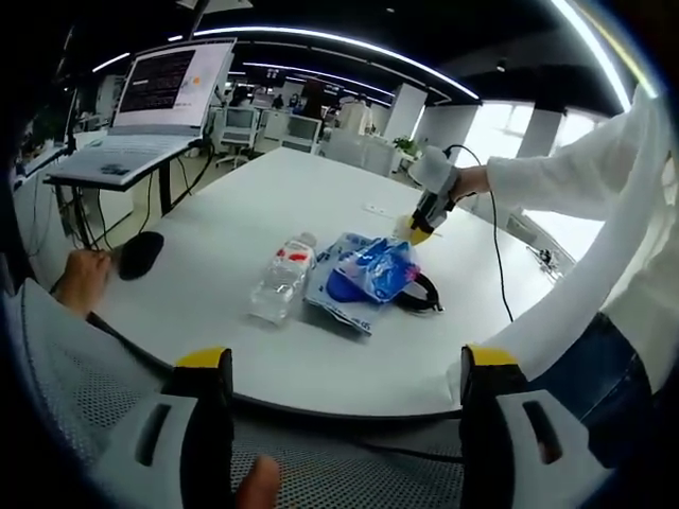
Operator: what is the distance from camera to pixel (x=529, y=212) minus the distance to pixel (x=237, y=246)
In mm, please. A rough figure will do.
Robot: The depth of pixel (x=529, y=212) exceeds that of pixel (x=237, y=246) by 1802 mm.
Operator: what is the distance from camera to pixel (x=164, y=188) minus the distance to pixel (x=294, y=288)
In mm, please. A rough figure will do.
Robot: The depth of pixel (x=164, y=188) exceeds that of pixel (x=294, y=288) by 182 mm.
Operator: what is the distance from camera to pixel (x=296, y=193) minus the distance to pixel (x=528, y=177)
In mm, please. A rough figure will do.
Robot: The depth of pixel (x=296, y=193) exceeds that of pixel (x=528, y=177) by 366 mm.
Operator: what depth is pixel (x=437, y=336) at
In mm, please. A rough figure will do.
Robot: Looking through the camera, pixel (x=437, y=336) is about 332 mm away.
